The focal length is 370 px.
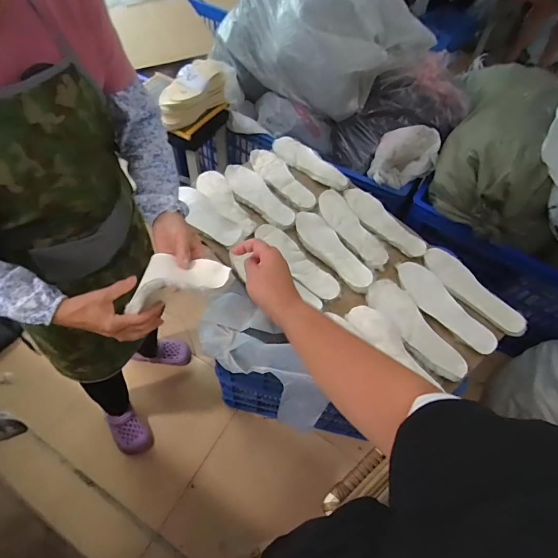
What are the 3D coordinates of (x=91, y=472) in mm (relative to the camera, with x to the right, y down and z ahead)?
(-612, 630, 1197)

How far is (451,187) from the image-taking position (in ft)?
3.638

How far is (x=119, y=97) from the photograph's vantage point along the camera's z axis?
0.607 m

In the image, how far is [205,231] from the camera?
0.960m

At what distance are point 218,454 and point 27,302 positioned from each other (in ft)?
3.103

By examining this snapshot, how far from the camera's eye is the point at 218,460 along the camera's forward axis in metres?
1.248

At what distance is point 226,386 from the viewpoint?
1153 mm

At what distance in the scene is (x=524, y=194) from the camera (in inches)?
38.43

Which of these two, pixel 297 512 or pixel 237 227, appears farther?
pixel 297 512

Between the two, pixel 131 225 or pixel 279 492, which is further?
pixel 279 492

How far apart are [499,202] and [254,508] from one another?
1.176m

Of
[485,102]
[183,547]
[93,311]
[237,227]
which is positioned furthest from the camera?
[485,102]

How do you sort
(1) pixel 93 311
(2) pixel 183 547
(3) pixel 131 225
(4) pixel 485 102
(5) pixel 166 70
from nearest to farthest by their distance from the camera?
(1) pixel 93 311 < (3) pixel 131 225 < (2) pixel 183 547 < (4) pixel 485 102 < (5) pixel 166 70

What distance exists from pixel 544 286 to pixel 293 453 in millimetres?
963

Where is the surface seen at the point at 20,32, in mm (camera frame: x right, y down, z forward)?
(-315, -300, 442)

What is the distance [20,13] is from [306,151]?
2.606ft

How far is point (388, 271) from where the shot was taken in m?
0.944

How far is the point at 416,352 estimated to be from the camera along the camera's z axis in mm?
809

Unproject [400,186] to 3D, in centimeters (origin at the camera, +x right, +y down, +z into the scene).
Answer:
(41.8, -32.0, 126.7)

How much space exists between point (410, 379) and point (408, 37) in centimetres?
119.8

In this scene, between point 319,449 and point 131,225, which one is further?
point 319,449

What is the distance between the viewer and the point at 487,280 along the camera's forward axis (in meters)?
1.252

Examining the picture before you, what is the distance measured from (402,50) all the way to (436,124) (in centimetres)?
26.5
